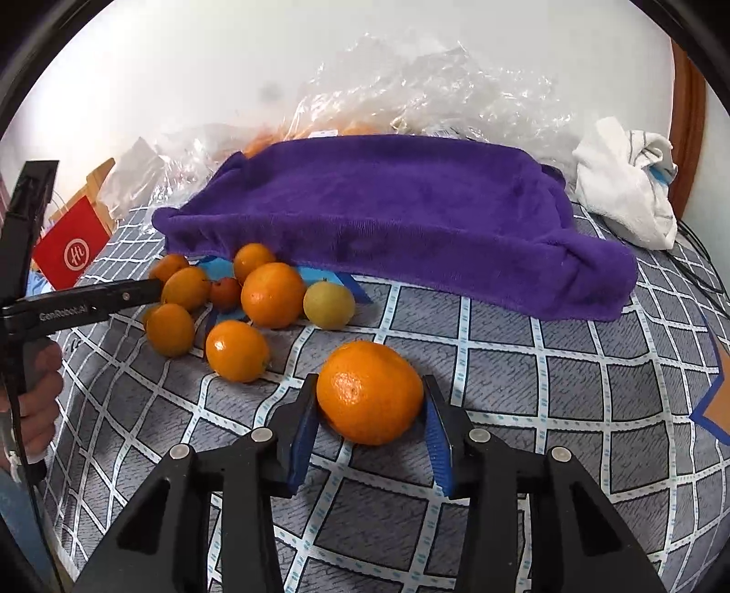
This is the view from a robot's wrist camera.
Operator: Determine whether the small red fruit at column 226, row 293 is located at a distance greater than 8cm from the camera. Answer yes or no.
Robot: Yes
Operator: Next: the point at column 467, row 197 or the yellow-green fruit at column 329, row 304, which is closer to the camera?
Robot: The yellow-green fruit at column 329, row 304
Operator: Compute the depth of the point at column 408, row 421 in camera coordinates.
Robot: 10.0cm
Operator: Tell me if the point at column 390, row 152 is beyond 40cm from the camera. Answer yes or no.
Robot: No
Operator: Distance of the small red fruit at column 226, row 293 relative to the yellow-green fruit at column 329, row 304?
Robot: 7.7cm
